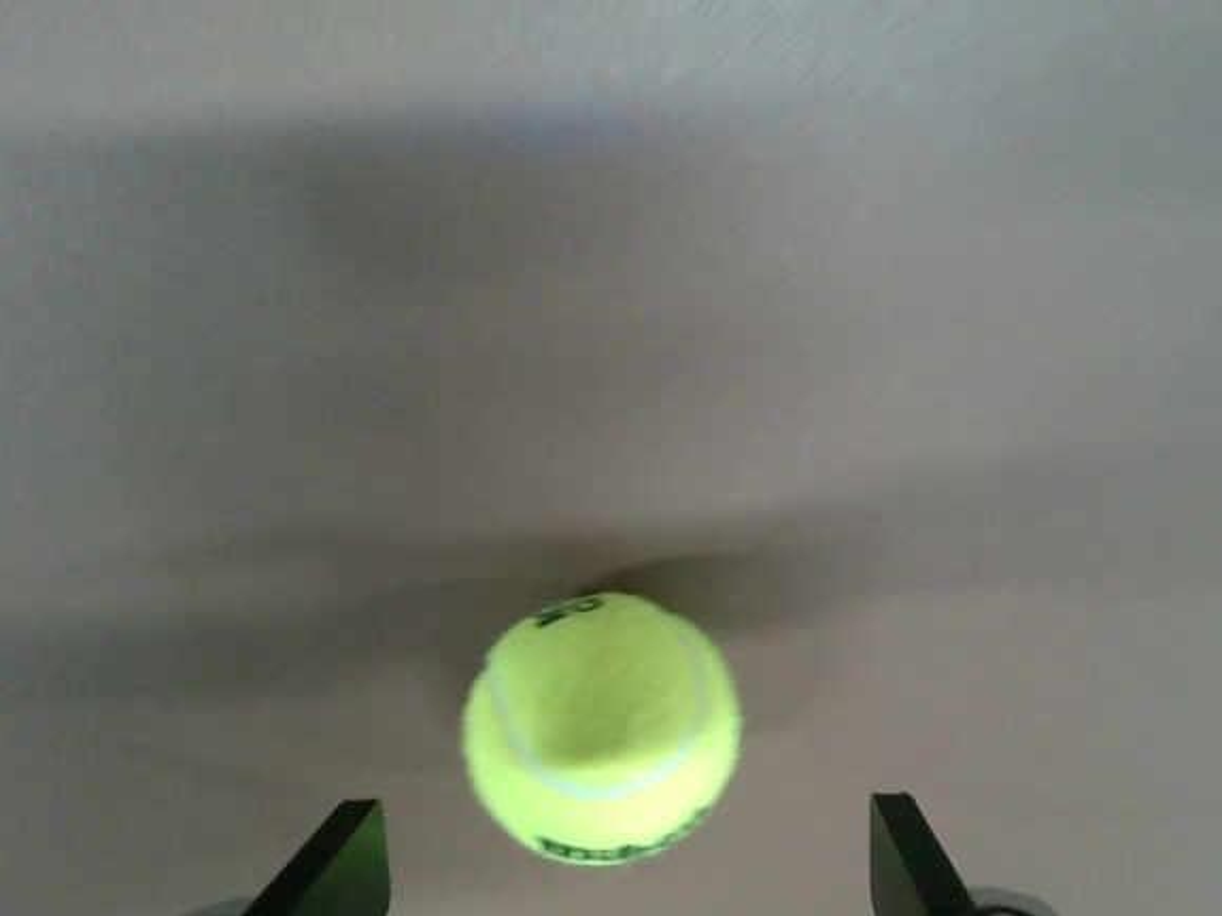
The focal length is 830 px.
Edge to edge, how wide is the tennis ball at (600,723)? A rough figure will do.

about 64 mm

What depth would a depth sensor at the camera report for the tennis ball at (600,723)? A rough figure will do.

about 187 mm

